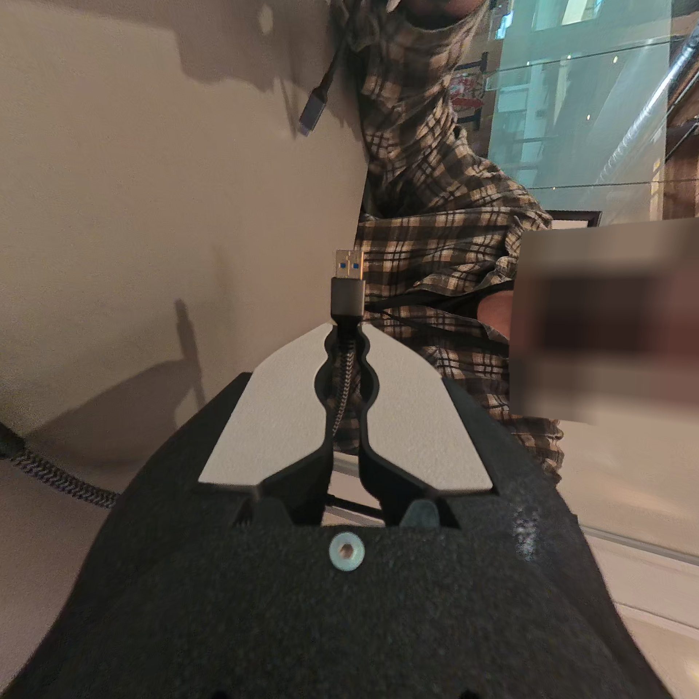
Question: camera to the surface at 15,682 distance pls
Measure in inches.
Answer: 1.5in

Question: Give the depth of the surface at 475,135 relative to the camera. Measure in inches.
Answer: 99.0in

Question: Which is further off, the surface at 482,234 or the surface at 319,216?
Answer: the surface at 482,234

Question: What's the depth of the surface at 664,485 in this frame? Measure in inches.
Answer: 59.1in

